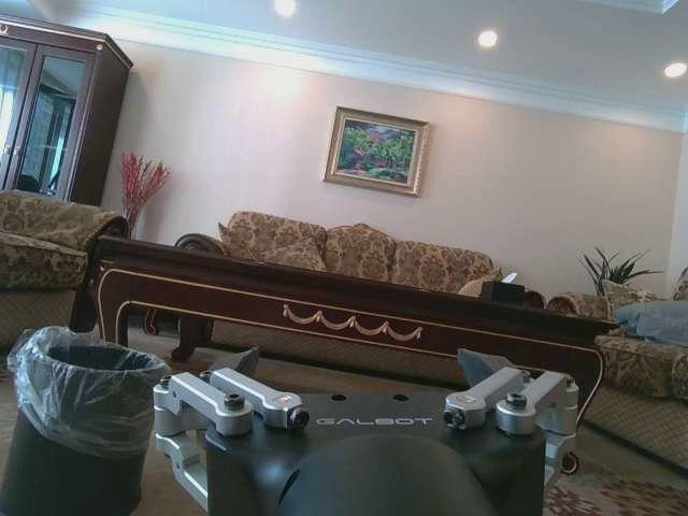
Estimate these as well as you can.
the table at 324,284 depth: 1.36 m
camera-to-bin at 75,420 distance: 0.66 m
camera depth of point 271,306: 1.37 m
